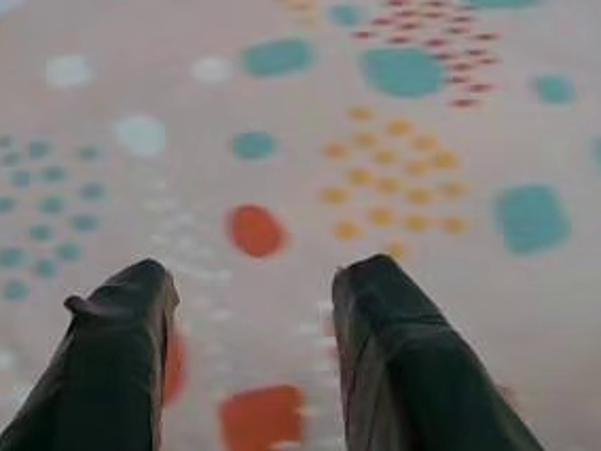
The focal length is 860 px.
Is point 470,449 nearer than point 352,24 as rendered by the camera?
Yes

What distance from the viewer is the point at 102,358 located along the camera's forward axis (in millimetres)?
78

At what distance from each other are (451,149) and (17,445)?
263mm

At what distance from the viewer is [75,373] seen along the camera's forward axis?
0.076 metres

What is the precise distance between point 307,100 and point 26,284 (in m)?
0.122

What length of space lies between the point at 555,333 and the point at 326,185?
89mm

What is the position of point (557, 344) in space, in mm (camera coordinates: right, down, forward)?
(84, 39, 307)

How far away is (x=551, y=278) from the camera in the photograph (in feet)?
1.013

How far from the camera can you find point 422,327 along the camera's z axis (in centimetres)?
8.9

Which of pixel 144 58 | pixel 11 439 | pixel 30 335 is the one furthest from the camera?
pixel 144 58

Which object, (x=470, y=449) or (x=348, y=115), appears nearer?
(x=470, y=449)

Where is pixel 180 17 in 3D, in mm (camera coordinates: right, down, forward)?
(-48, -82, 342)

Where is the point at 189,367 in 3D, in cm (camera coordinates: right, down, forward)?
(-3.6, 4.5, 27.8)

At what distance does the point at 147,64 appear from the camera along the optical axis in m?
0.325

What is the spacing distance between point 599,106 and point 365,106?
3.48 inches

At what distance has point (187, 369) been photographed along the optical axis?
10.94 inches

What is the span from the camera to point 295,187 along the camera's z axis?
0.303 metres

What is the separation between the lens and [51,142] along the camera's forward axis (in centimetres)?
29.8

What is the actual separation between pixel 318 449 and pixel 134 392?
0.225 meters

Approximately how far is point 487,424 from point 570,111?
0.280m

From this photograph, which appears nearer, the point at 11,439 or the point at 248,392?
the point at 11,439

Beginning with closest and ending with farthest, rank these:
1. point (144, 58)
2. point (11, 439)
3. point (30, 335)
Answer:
point (11, 439), point (30, 335), point (144, 58)

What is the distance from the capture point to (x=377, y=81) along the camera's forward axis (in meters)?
0.330
